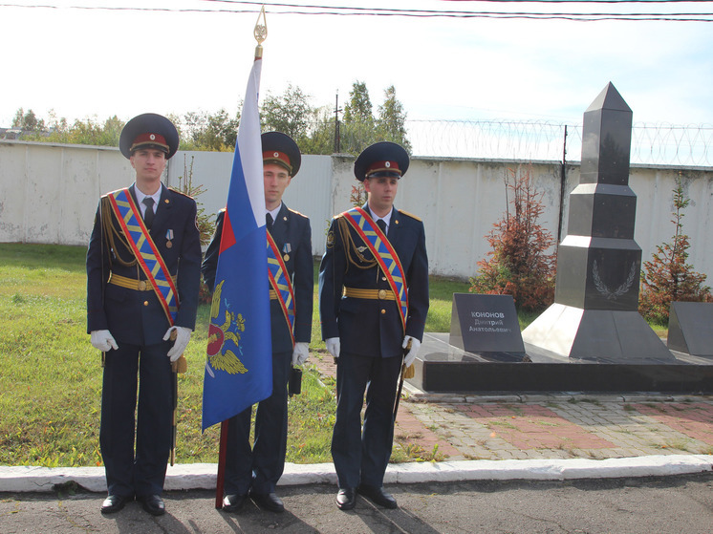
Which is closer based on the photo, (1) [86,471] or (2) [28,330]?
(1) [86,471]

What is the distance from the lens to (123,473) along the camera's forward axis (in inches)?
125

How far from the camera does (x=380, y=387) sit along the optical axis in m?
3.47

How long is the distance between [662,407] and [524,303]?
16.6ft

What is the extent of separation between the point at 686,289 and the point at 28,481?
411 inches

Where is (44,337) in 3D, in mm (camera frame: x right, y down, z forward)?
(-3164, 717, 6297)

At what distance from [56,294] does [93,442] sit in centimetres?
598

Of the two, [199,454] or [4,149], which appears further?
[4,149]

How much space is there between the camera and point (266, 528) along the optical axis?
3014 mm

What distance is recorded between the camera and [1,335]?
6.14 m

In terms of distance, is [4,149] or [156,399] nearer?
[156,399]

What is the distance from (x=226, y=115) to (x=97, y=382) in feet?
116

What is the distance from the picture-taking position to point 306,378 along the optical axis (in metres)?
5.82

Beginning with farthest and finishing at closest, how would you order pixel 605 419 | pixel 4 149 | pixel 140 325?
pixel 4 149
pixel 605 419
pixel 140 325

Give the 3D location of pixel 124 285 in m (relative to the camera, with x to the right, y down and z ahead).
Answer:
(-1.17, 0.09, 3.14)

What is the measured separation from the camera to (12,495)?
3.24 metres

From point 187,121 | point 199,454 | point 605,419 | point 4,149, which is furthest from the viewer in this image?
point 187,121

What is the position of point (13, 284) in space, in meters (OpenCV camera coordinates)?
(-5.39, 0.27, 9.77)

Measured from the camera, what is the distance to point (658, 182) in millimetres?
13945

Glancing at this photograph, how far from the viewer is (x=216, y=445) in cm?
402

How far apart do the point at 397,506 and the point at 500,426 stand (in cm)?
171

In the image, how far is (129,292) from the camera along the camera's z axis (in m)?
3.13

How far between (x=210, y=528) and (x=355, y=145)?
18053 millimetres
